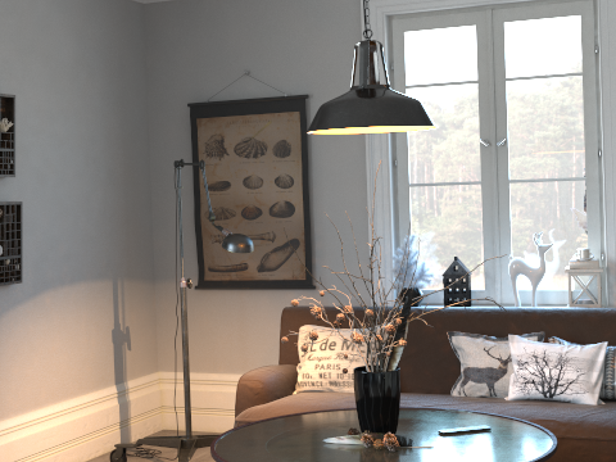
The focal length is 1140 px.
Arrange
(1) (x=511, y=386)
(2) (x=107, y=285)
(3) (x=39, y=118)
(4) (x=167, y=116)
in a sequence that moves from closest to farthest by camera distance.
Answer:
(1) (x=511, y=386)
(3) (x=39, y=118)
(2) (x=107, y=285)
(4) (x=167, y=116)

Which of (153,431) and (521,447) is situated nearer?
(521,447)

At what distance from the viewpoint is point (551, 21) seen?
6149 millimetres

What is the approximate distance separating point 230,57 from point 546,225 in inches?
83.5

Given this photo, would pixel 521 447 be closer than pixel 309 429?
Yes

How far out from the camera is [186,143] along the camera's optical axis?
6.96m

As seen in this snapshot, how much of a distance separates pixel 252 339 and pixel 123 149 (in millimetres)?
1376

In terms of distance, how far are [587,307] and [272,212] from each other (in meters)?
1.90

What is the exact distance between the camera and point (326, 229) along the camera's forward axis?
6644 millimetres

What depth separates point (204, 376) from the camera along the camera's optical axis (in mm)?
6973

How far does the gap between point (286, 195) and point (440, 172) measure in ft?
3.01

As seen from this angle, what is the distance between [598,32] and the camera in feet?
19.9

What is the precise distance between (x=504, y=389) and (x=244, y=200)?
212 cm

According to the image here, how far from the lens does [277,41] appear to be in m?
6.71

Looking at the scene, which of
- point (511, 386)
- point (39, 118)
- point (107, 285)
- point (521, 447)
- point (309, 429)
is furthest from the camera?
point (107, 285)

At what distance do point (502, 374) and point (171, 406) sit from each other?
8.01ft

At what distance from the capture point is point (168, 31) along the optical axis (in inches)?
275

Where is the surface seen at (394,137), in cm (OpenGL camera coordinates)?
(49, 53, -653)

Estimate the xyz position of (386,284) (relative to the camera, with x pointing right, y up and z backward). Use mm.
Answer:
(449, -303, -6505)

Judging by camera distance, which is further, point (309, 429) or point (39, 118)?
point (39, 118)

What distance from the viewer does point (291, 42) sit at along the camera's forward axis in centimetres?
667

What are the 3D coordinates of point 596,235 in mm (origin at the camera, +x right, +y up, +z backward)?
(1532, -23, -6108)

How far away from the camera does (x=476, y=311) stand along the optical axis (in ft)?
18.8
